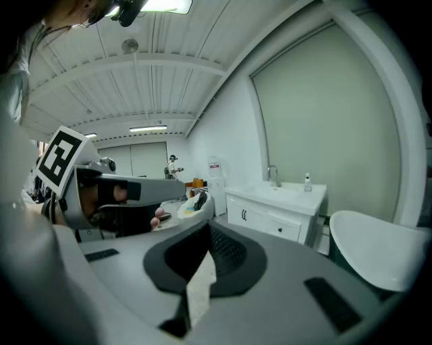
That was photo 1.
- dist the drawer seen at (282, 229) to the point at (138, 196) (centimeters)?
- Approx. 94 cm
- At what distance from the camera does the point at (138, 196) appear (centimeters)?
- Approx. 9 cm
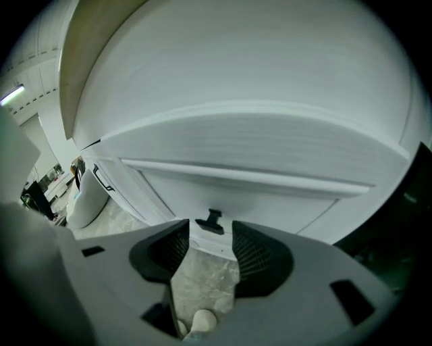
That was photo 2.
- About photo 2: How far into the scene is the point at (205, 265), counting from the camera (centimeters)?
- Approx. 43 cm
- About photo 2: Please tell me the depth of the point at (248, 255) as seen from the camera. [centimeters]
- Approx. 7 cm
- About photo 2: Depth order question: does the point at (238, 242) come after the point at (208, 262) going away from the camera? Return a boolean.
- False
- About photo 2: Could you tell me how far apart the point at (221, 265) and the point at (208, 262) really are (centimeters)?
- Approx. 7 cm
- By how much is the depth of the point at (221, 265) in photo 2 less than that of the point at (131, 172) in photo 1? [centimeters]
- 304 cm
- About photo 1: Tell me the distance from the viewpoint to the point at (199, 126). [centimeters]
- Approx. 308 cm
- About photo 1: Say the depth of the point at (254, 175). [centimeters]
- Approx. 142 cm
